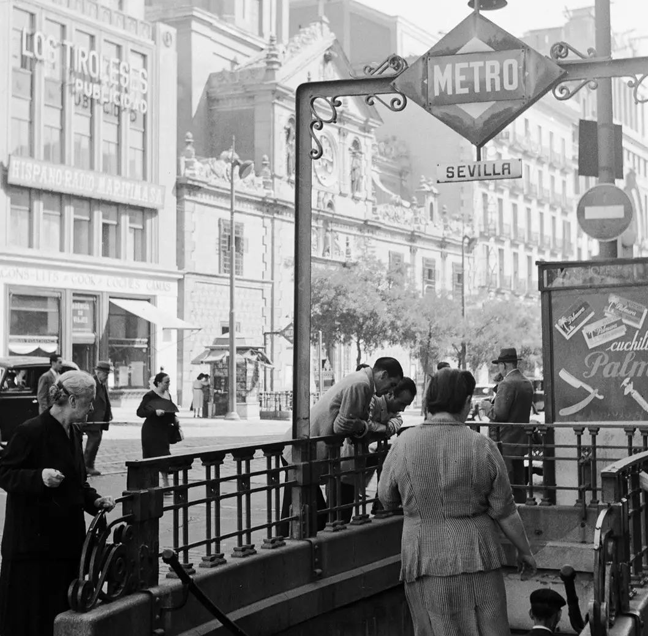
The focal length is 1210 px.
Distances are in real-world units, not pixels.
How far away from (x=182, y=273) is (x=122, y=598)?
43016 millimetres

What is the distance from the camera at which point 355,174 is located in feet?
209

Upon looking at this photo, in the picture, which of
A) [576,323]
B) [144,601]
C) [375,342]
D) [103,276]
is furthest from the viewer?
[375,342]

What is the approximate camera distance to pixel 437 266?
69.7 m

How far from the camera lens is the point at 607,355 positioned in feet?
40.9

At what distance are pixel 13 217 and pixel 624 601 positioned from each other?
37.4 metres

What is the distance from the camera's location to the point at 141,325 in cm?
4674

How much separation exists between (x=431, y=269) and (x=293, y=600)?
60.9 m

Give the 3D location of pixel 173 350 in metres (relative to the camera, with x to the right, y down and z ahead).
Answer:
(-5.98, 1.30, 48.41)

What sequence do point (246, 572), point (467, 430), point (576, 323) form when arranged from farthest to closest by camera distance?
point (576, 323)
point (246, 572)
point (467, 430)

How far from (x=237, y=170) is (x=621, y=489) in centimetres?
4852

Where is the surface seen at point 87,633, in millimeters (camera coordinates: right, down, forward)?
(-1166, 1555, 6060)

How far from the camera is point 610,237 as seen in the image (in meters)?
11.8

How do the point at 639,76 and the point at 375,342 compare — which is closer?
the point at 639,76

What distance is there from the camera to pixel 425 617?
5.69 m

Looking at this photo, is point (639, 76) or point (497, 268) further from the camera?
point (497, 268)

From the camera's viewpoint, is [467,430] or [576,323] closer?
[467,430]

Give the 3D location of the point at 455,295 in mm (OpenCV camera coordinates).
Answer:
(7243, -1263, 66449)

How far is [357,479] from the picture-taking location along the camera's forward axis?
9923 mm

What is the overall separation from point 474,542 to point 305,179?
4865mm

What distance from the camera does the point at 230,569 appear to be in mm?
7757

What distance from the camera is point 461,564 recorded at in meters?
5.56

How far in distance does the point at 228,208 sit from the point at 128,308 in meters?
8.63
